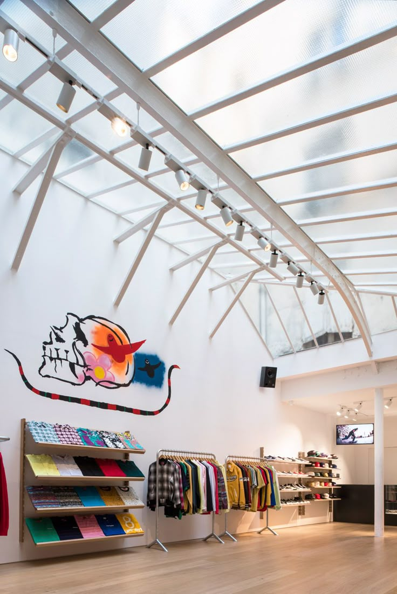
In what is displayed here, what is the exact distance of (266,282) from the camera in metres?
10.0

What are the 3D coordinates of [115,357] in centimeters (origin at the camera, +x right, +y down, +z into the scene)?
(-122, 89, 763)

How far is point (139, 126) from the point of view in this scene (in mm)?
5129

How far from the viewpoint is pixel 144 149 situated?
5285mm

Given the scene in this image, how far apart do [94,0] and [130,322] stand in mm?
4785

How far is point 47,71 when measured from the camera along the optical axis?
4645 mm

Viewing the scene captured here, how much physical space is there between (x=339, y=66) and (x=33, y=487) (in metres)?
5.47

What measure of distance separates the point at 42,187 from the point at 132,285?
8.27ft

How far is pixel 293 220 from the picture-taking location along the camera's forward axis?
7.34 m

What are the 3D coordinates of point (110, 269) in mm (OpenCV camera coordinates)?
(-1320, -418, 7871)

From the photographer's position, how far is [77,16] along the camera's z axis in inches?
165

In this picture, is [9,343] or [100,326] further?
[100,326]

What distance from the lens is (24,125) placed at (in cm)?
622

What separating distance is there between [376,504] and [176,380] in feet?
15.6

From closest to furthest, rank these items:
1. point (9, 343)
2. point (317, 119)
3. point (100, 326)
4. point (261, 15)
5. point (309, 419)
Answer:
point (261, 15) → point (317, 119) → point (9, 343) → point (100, 326) → point (309, 419)

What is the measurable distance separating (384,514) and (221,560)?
8295mm

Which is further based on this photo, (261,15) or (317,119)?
(317,119)

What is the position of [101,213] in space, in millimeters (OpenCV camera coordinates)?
(-1458, -1255, 7867)

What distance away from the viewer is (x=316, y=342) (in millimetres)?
10930

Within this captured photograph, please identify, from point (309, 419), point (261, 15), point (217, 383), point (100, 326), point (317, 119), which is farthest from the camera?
point (309, 419)

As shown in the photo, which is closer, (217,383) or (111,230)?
(111,230)

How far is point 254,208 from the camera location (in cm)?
658

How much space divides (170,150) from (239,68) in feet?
5.67
